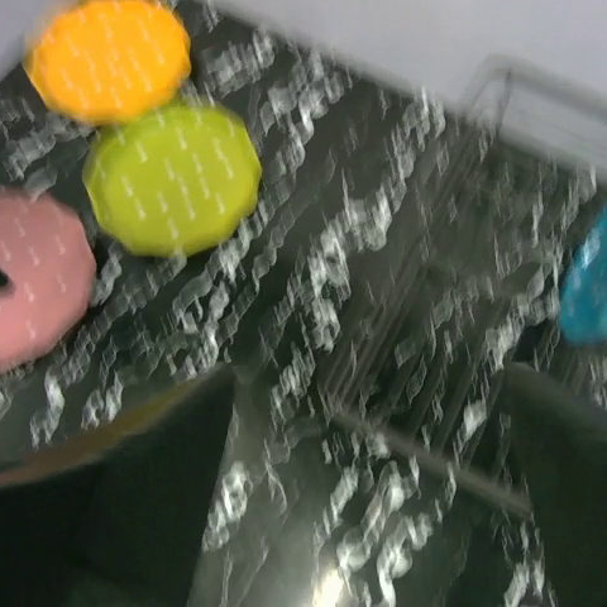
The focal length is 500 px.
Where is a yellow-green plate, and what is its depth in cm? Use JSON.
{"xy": [171, 177], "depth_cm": 57.3}
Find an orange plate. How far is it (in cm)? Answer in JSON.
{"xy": [109, 62], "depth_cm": 61.5}
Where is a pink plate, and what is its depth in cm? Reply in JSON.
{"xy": [33, 237], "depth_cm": 55.1}
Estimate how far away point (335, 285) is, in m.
0.553
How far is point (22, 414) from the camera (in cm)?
49.8
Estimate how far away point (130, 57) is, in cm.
61.9
